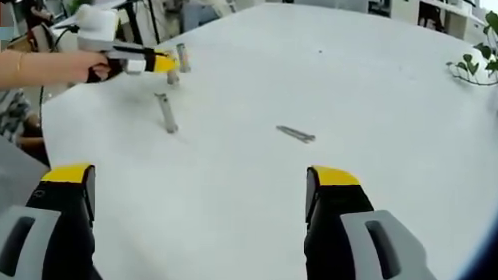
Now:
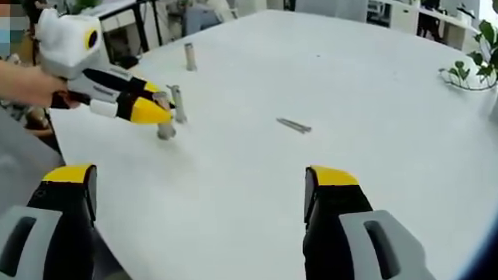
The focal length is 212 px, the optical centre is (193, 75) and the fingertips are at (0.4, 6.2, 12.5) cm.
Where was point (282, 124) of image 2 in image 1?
[283, 133]
